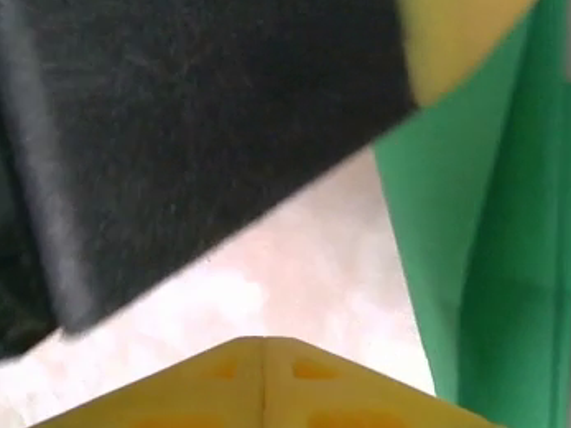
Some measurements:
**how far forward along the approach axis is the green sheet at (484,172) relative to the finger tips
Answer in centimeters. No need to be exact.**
About 3 centimeters.

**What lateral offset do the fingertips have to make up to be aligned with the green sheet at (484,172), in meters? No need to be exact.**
Roughly 0.04 meters to the right for the green sheet at (484,172).

